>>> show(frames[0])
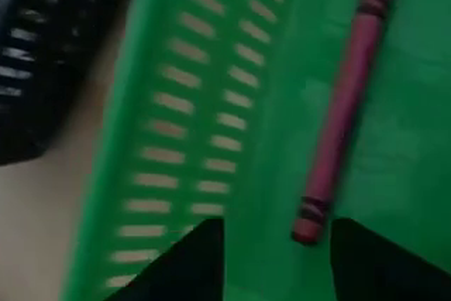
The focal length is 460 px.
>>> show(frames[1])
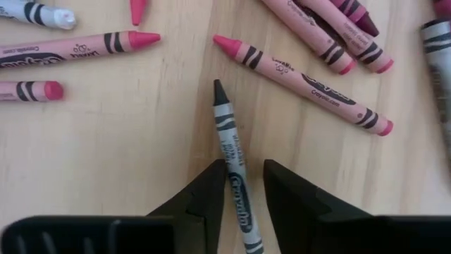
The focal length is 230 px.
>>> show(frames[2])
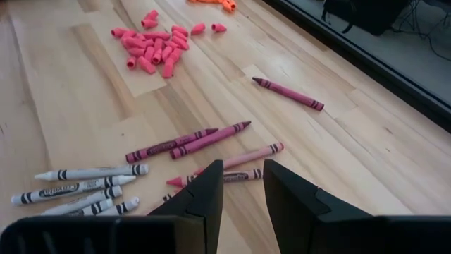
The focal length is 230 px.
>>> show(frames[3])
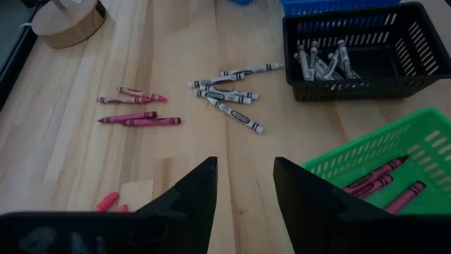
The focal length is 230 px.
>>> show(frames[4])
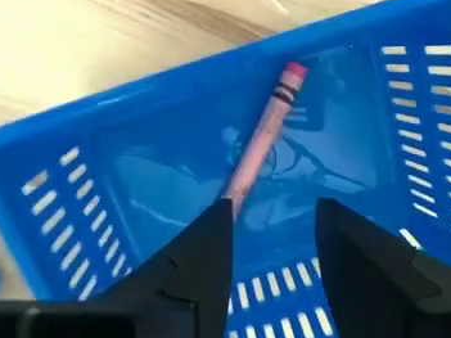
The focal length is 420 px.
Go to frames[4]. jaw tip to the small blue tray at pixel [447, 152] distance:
2.8 inches.
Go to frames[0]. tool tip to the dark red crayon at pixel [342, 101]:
1.9 inches.
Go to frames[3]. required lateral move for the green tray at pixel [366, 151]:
Right.
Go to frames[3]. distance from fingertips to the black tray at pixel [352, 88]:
7.8 inches.
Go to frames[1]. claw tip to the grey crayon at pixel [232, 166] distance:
0.5 inches.
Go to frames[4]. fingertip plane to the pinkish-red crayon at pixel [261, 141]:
2.3 inches.
